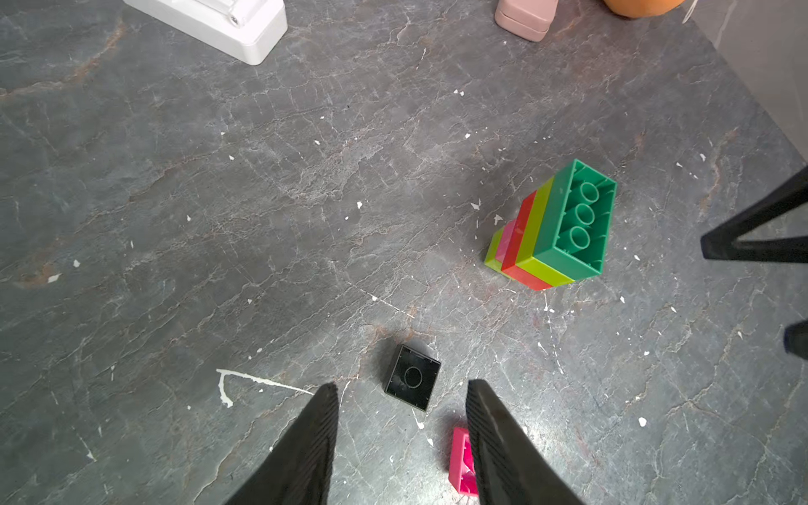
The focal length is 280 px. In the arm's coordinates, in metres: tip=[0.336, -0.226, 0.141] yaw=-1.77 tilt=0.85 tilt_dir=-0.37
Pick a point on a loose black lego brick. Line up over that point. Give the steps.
Loose black lego brick: at (411, 378)
Spot straight below the gripper: (371, 377)
Gap right in the image ≈ 0.028 m
Gap up in the image ≈ -0.001 m
Image right, in the arm's axes = (cos(yaw), sin(yaw)) = (cos(-1.77), sin(-1.77)) = (-0.198, -0.980)
Image up, in the arm's axes = (-sin(yaw), cos(yaw)) = (0.980, -0.198)
Move = gap right × image right + gap up × image up = 0.028 × (-0.198, -0.980) + (-0.001) × (0.980, -0.198) = (-0.007, -0.027) m
New position = tip + move = (0.336, -0.226) + (-0.007, -0.027) = (0.329, -0.253) m
Distance to move = √((-0.007)² + (-0.027)²) = 0.028 m
Lined up to begin with (within 0.02 m)? 0.028 ≥ 0.02, so no
